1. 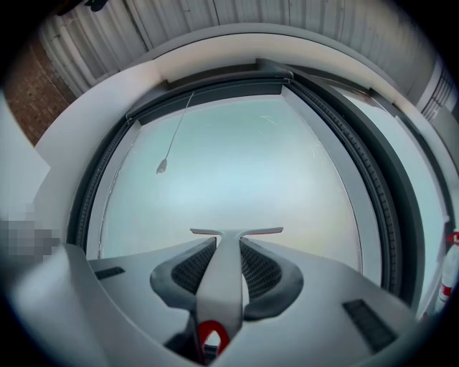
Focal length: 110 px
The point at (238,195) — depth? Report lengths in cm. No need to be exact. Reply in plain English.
The depth of the point at (238,195) is 22 centimeters.
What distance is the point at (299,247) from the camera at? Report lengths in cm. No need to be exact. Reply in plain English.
In this image, the depth of the point at (299,247) is roughly 16 centimeters.
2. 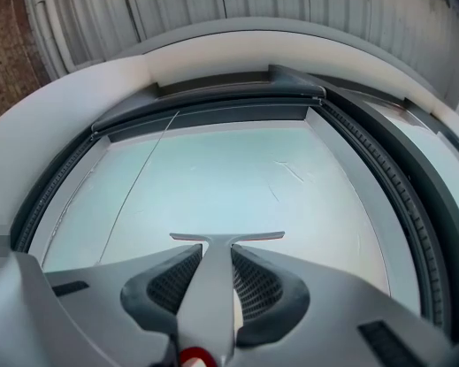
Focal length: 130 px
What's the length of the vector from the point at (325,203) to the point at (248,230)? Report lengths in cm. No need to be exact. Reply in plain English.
The segment joining the point at (325,203) and the point at (248,230) has a length of 15 centimeters.
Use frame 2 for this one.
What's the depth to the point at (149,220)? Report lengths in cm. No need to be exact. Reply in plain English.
The camera sees the point at (149,220) at a depth of 22 centimeters.
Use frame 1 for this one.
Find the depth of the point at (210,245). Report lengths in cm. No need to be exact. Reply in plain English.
The point at (210,245) lies at roughly 10 centimeters from the camera.
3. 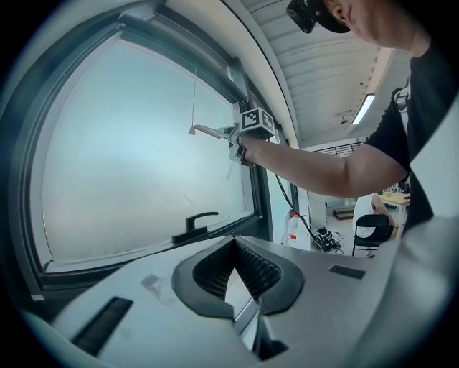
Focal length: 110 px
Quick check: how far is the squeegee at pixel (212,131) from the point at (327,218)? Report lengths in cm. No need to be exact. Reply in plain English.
Measured in 3D, the distance from the squeegee at pixel (212,131) to the point at (327,218) is 353 centimeters.
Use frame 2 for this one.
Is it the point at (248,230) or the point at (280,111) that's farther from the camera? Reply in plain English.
As for the point at (248,230) and the point at (280,111), the farther away is the point at (280,111).
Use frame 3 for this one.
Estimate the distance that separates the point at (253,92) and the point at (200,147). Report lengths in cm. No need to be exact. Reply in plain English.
From the point at (253,92) to the point at (200,147) it is 144 centimeters.
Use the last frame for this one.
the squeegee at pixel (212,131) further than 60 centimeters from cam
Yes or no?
No.
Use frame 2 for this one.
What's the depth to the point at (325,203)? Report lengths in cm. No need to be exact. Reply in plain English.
The distance between the camera and the point at (325,203) comes out to 21 centimeters.
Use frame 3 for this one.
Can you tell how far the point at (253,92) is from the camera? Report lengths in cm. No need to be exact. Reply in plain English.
Relative to the camera, the point at (253,92) sits at a depth of 123 centimeters.
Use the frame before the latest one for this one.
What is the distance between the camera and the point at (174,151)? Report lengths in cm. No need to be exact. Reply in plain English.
The z-distance from the camera to the point at (174,151) is 34 centimeters.
